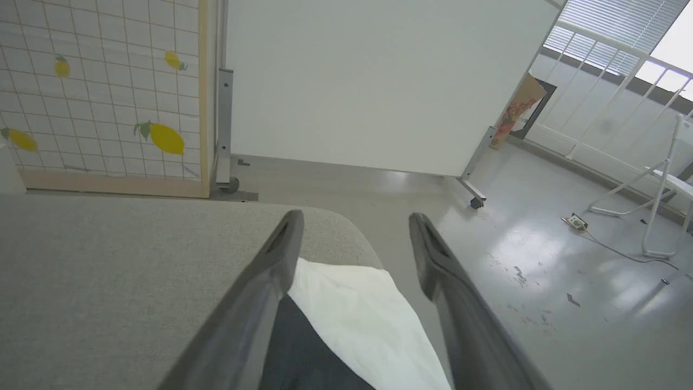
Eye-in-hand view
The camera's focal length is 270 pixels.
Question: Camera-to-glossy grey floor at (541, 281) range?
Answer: Around 100.2 cm

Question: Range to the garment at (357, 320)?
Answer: Around 25.0 cm

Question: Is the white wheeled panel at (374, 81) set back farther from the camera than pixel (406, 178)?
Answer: Nope

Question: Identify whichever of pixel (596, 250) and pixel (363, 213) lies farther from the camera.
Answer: Pixel (596, 250)

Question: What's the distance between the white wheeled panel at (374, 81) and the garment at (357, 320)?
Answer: Around 90.8 cm

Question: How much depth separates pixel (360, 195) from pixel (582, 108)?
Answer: Around 110.2 cm

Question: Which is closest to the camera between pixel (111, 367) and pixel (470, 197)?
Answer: Pixel (111, 367)

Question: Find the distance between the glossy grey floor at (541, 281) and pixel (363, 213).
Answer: Around 72.5 cm

